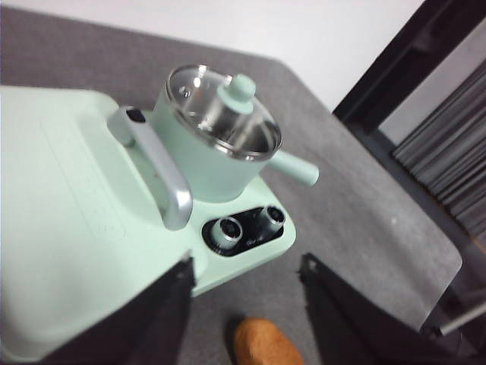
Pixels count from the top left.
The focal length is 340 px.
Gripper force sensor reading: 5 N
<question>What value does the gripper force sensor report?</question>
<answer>5 N.</answer>
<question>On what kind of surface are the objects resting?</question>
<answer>The objects are resting on a flat, dark grey surface.</answer>
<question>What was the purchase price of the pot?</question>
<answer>The photo cannot tell.</answer>
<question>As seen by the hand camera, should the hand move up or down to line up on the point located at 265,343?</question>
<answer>down</answer>
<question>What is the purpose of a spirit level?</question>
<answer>A spirit level is used to check whether a surface is perfectly horizontal or vertical.</answer>
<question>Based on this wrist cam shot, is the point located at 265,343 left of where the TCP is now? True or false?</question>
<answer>false</answer>
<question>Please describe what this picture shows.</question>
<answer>The picture shows a pale green pot with a lid on a matching base with two knobs, with a rounded orange-brown object nearby and dark gripper fingers at the bottom edge.</answer>
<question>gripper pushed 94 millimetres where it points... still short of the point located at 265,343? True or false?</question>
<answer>true</answer>
